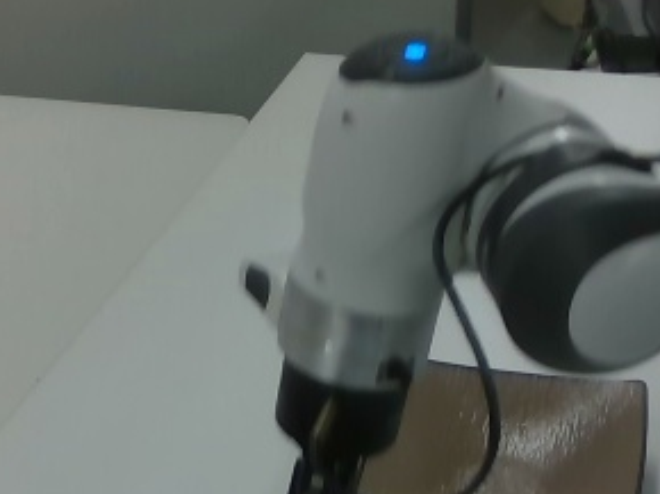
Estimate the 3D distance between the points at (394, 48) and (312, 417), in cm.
20.8
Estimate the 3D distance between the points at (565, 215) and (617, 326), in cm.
5.8
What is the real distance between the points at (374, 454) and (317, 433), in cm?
3.7
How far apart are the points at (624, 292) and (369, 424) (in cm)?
18.4
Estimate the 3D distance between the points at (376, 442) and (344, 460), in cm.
2.1
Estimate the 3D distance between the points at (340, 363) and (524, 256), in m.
0.130
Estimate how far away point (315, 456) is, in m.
0.798
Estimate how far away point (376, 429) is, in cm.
79.0
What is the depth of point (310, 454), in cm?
79.8
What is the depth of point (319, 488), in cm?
80.8
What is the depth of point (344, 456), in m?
0.794
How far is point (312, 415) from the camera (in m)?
0.785
